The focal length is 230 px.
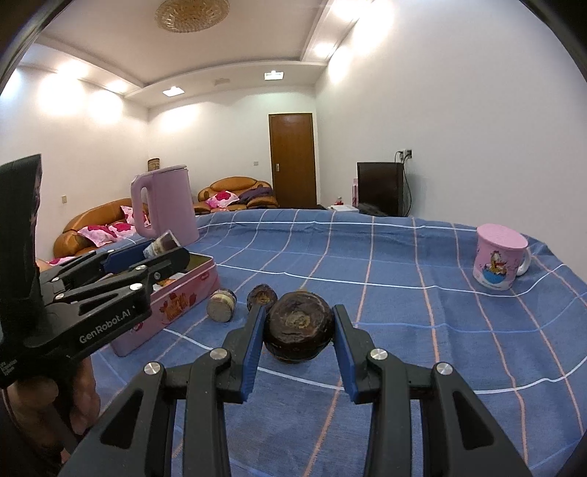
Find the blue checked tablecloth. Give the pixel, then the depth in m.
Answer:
(367, 257), 0.408 m

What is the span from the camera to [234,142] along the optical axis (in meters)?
3.966

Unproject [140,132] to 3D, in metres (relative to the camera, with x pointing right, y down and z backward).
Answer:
(-3.118, -2.407, -3.243)

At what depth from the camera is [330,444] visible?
0.112m

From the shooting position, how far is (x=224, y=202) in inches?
135.33

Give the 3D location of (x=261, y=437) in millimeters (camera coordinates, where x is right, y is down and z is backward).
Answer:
(-25, 133, -120)

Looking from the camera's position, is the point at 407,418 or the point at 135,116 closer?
the point at 407,418

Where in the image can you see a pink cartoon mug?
(497,257)

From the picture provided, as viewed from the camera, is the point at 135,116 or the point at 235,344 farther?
the point at 135,116

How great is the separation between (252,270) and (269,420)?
27.3 cm

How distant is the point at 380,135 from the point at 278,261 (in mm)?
1993

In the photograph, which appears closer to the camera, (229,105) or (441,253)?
(441,253)

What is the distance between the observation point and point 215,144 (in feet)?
12.819

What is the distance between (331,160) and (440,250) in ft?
11.443

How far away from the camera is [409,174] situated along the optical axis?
5.034 ft

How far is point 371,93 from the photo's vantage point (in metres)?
1.766

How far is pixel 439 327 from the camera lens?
0.663 feet

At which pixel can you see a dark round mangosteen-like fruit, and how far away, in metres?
[299, 327], 0.102 metres

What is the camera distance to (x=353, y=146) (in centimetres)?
252.2

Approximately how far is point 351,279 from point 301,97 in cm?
475.8
